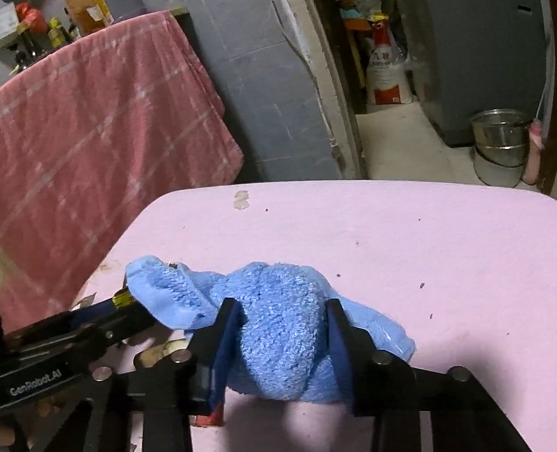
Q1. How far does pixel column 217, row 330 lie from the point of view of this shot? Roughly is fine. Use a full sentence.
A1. The distance between the lens and pixel column 217, row 330 is 88 mm.

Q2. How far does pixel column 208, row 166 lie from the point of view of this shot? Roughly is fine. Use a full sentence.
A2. The distance between the lens and pixel column 208, row 166 is 501 mm.

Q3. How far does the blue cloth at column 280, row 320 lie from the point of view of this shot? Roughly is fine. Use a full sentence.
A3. The distance between the lens and the blue cloth at column 280, row 320 is 99 mm.

